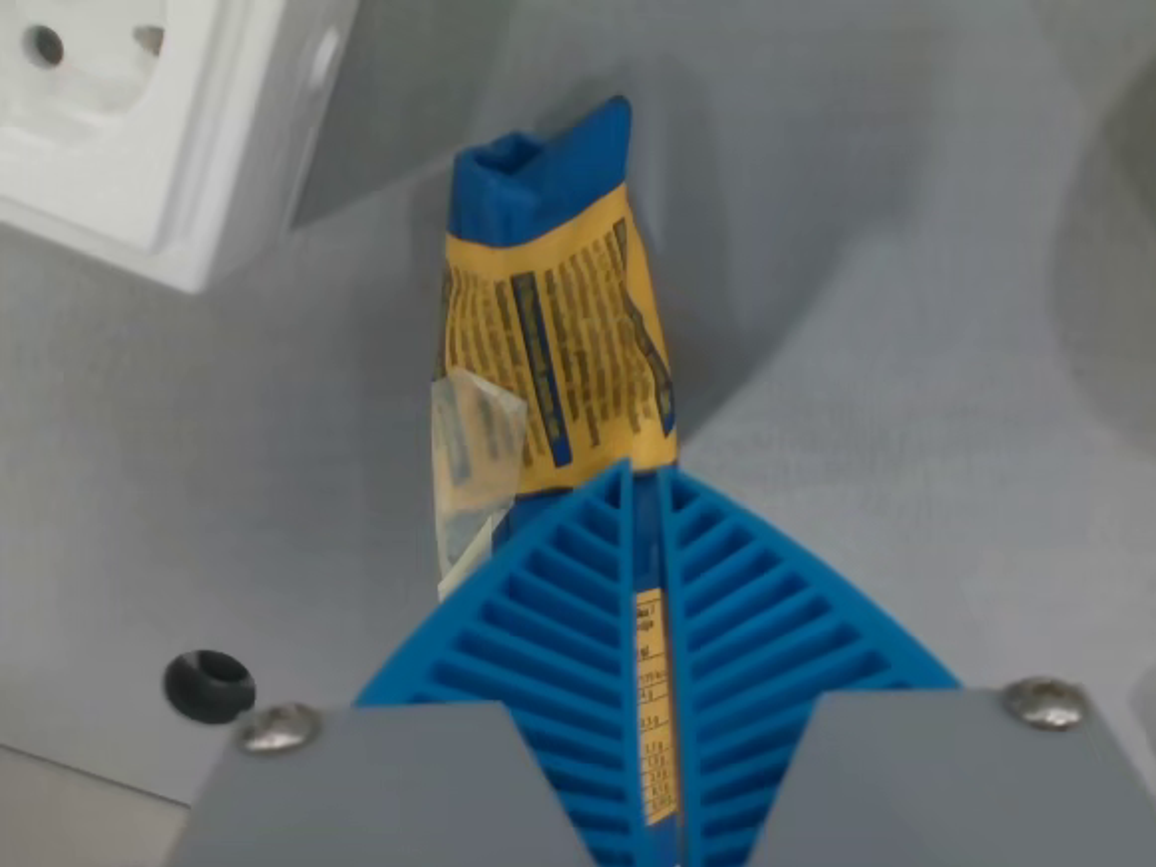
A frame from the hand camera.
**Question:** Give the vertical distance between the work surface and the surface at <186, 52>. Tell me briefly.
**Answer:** Its height is 48 millimeters.

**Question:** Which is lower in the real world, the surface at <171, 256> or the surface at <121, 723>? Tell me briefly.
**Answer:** The surface at <121, 723> is lower.

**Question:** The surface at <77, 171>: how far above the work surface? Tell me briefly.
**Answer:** It's 48 millimeters up.

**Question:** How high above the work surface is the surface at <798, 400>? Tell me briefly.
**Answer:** It's 0 millimeters up.

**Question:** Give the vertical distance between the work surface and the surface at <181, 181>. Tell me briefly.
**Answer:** It's 48 millimeters up.

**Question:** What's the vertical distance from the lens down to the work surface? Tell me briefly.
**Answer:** It's 204 millimeters up.

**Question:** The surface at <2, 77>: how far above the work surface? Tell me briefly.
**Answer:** It's 35 millimeters up.

